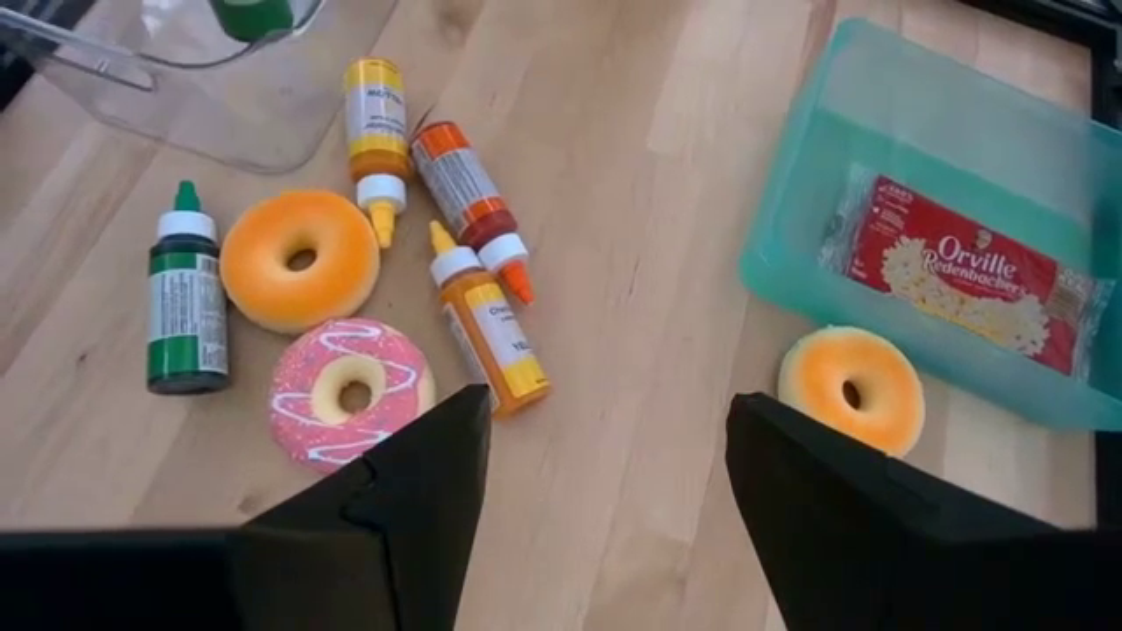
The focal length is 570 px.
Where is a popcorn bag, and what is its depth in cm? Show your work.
Location: (905, 246)
Opposite edges: (837, 213), (1096, 330)
Apparent size = sqrt((1096 - 837)^2 + (330 - 213)^2) = 284 px
Actual size: about 18.3 cm
Depth = focal length * actual size / apparent size = 570 * 18.3 / 284 = 36.7 cm
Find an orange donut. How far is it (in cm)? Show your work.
Location: (290, 298)
Opposite edges: (225, 284), (373, 235)
Apparent size = sqrt((373 - 225)^2 + (284 - 235)^2) = 156 px
Actual size: about 8.0 cm
Depth = focal length * actual size / apparent size = 570 * 8.0 / 156 = 29.2 cm
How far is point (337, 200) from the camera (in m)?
0.321
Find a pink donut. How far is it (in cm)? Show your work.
Location: (347, 351)
Opposite edges: (273, 432), (412, 343)
Apparent size = sqrt((412 - 273)^2 + (432 - 343)^2) = 165 px
Actual size: about 7.9 cm
Depth = focal length * actual size / apparent size = 570 * 7.9 / 165 = 27.3 cm
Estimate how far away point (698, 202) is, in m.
0.383
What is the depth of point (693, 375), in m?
0.344
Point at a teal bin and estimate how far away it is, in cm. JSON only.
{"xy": [901, 113], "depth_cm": 40.1}
